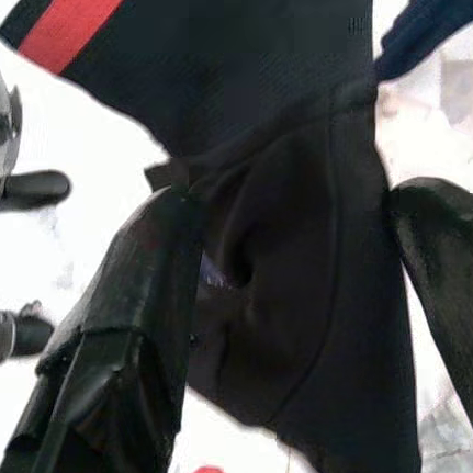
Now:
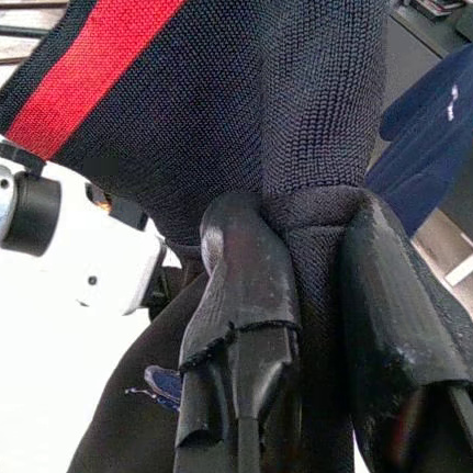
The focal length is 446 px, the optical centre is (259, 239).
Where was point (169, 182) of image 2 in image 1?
moved
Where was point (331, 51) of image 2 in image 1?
moved
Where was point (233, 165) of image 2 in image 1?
moved
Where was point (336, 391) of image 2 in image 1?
on the gripper
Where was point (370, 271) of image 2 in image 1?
on the gripper
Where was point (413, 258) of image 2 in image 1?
on the gripper
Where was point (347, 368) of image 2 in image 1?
on the gripper
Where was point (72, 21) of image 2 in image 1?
moved
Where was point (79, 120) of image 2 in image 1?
moved
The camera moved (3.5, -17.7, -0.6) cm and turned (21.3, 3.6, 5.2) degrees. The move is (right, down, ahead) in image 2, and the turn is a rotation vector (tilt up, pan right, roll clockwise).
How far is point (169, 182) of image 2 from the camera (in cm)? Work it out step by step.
In image 1: it moved, so can't triangulate
Estimated depth ≈ 12.0 cm
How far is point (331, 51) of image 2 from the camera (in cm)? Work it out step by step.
In image 1: it moved, so can't triangulate
Estimated depth ≈ 8.5 cm
